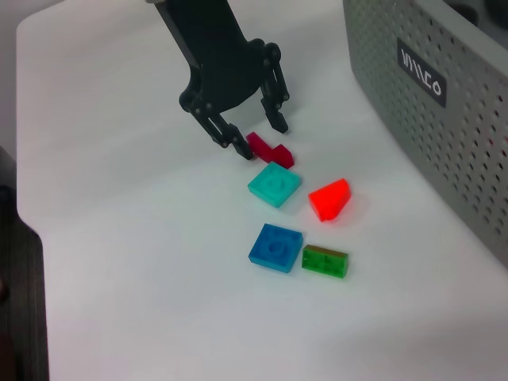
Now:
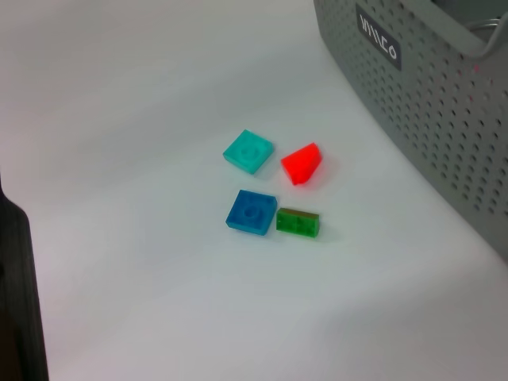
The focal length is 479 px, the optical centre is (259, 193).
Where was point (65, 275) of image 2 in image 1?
[76, 303]
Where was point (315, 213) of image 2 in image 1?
[343, 252]
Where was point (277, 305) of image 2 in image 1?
[300, 349]
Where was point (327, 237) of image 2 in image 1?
[354, 277]
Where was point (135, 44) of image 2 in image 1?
[163, 71]
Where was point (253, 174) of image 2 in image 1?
[279, 207]
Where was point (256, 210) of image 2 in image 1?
[281, 246]
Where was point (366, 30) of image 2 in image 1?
[407, 65]
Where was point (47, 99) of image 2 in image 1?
[71, 122]
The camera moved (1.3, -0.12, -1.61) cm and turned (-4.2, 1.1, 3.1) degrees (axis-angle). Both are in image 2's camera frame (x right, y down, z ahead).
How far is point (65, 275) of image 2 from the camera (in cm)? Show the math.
Match in image 1: (76, 303)
Lens distortion: small
With the camera's turn undone = (76, 303) rotated by (4.2, -1.1, -3.1) degrees = (73, 277)
Shift in x = 73 - 65 = 8 px, too small to triangulate
Estimated depth ~ 40.1 cm
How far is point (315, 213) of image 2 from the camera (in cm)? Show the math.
Match in image 1: (343, 252)
Lens distortion: small
With the camera's turn undone = (343, 252) rotated by (4.2, -1.1, -3.1) degrees = (335, 212)
Shift in x = 335 - 315 = 20 px
Pixels from centre = 335 - 259 = 76 px
Depth = (focal length * move right - pixels from centre * move ahead) / shift = (479 * 1.3 - 76 * (-1.61)) / 20 = (622.7 - (-122.36)) / 20 = 745.06 / 20 = 37.3 cm
